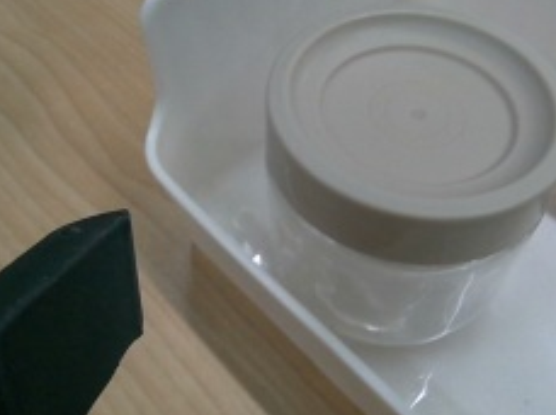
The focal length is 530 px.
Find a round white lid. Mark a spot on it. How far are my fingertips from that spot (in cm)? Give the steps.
Where the fingertips would meet: at (375, 241), depth ≈ 11.2 cm
Round white lid: at (423, 122), depth ≈ 13.6 cm
Forward = object depth - fingertip depth = 13.6 - 11.2 = 2.4 cm
Right of the fingertips ≈ 1.4 cm
Down from the fingertips ≈ -2.9 cm
Straight-line distance = √(forward² + right² + down²) = √(2.4² + 1.4² + (-2.9)²) = 4.0 cm
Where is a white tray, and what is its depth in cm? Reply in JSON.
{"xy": [525, 406], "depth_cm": 17.3}
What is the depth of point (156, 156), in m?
0.167
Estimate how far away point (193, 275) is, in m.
0.199
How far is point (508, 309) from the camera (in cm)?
19.3
